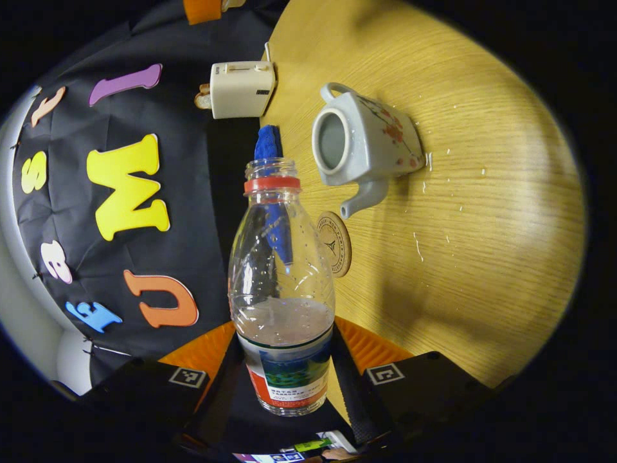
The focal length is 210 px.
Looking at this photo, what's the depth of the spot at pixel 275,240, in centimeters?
I'd say 9.1 centimeters.

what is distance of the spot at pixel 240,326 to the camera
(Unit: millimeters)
About 91 millimeters.

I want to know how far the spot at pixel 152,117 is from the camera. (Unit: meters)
Approximately 0.402 meters.

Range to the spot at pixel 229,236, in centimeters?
Close to 61.1 centimeters.

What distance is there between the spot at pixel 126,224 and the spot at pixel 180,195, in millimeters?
It's about 242 millimeters.

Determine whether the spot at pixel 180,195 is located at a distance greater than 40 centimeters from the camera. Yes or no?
Yes.

